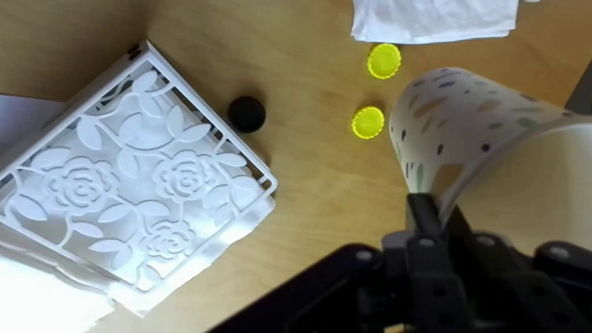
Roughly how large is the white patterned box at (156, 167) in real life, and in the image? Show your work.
Real size ≈ 16.9 cm
Edge pixels: (50, 257), (217, 117)
Size in the image = √((217 − 50)² + (257 − 117)²) = 218 px
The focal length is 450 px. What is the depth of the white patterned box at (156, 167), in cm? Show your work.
Depth = focal length × real size ÷ size in the image = 450 × 16.9 ÷ 218 = 34.9 cm
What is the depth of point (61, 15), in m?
0.31
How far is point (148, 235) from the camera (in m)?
0.38
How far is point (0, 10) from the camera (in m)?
0.30
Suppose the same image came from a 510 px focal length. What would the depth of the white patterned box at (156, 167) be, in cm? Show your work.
Depth = focal length × real size ÷ size in the image = 510 × 16.9 ÷ 218 = 39.5 cm
